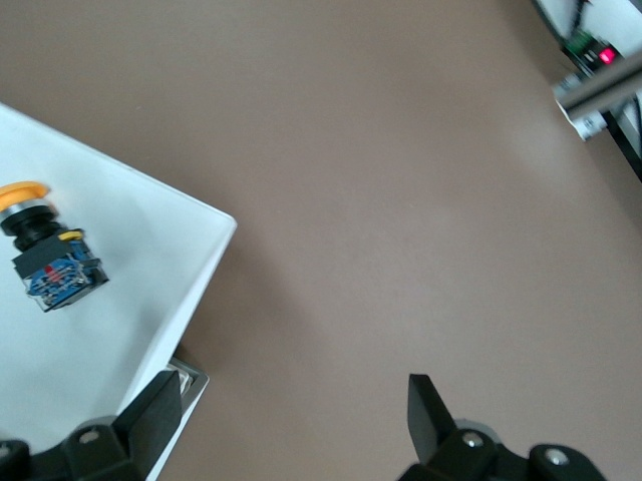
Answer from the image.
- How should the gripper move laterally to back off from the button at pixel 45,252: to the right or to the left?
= right
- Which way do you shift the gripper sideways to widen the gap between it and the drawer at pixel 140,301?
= right
